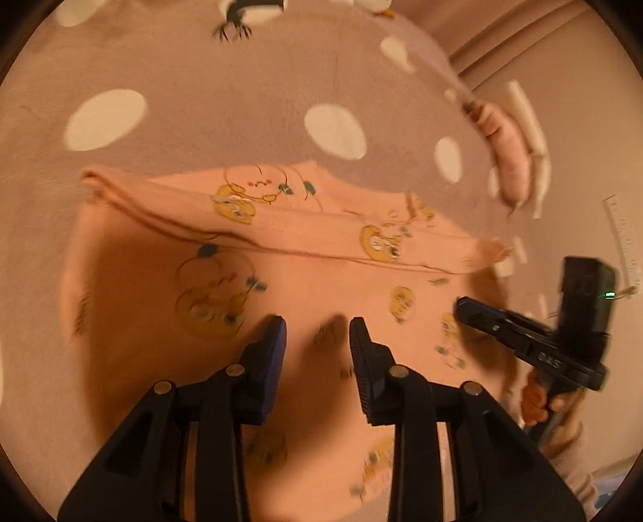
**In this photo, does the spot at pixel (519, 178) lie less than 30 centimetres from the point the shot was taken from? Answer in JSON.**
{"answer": false}

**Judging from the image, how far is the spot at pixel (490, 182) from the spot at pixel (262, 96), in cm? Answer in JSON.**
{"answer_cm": 43.1}

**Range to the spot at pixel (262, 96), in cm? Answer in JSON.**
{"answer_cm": 16.8}

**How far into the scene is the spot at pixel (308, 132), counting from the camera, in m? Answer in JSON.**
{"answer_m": 0.188}

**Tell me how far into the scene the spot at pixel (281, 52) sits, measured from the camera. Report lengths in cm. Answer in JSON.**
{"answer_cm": 16.7}

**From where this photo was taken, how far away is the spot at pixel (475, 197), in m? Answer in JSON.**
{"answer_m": 0.333}

